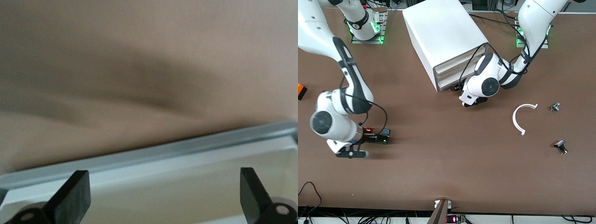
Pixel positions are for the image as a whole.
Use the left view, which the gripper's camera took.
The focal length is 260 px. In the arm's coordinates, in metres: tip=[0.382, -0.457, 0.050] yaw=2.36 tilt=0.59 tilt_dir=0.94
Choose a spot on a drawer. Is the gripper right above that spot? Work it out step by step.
Drawer: at (167, 170)
Spot straight below the gripper: (161, 110)
Offset right in the image ≈ 0.001 m
Offset up in the image ≈ -0.046 m
Image right, in the arm's axes = (cos(yaw), sin(yaw)) = (cos(2.36), sin(2.36)) = (-0.710, 0.704)
Image up, in the arm's axes = (-sin(yaw), cos(yaw)) = (-0.704, -0.710)
Move = offset right · image right + offset up · image up = 0.001 · (-0.710, 0.704) + (-0.046) · (-0.704, -0.710) = (0.032, 0.033) m
Target = tip + move = (0.382, -0.457) + (0.032, 0.033) = (0.414, -0.424) m
Distance to move = √(0.032² + 0.033²) = 0.046 m
Lined up (within 0.02 m)? 0.046 ≥ 0.02, so no
